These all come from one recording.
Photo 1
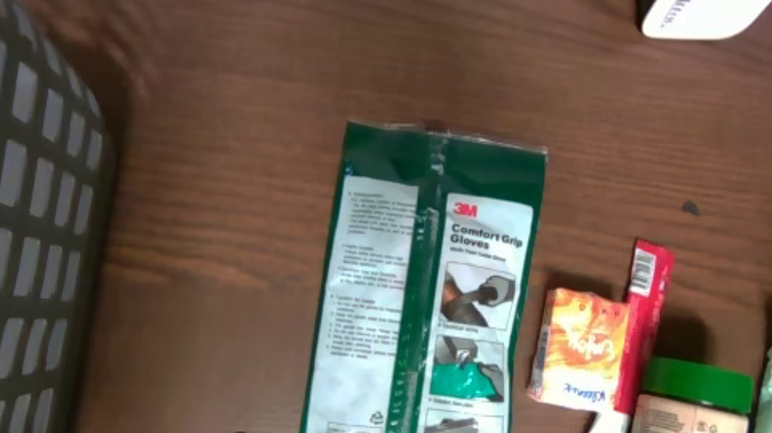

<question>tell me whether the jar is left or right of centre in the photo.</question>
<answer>right</answer>
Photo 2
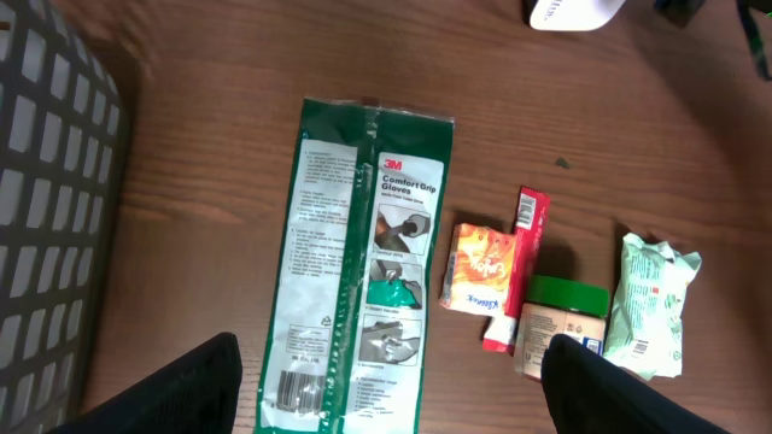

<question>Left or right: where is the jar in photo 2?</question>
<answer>right</answer>
